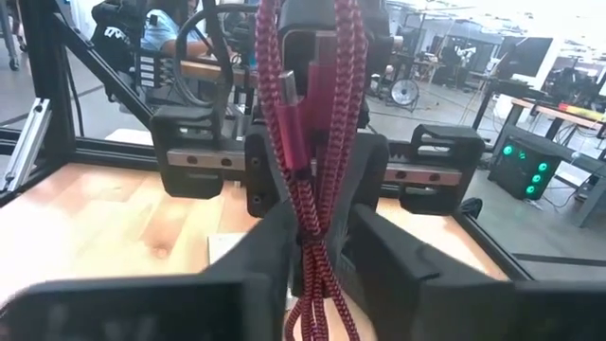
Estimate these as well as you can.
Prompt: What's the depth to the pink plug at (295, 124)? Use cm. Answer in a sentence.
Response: The pink plug at (295, 124) sits about 8.7 cm away.

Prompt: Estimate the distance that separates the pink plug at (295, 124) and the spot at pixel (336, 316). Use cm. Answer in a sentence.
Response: They're about 30.8 cm apart.

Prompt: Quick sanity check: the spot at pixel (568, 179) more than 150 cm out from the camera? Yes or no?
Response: Yes

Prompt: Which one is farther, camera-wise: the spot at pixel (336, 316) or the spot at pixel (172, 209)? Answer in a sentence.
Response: That would be the spot at pixel (172, 209).

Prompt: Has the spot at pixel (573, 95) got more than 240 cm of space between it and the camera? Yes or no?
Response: Yes

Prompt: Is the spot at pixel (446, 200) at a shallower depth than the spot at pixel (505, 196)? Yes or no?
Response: Yes

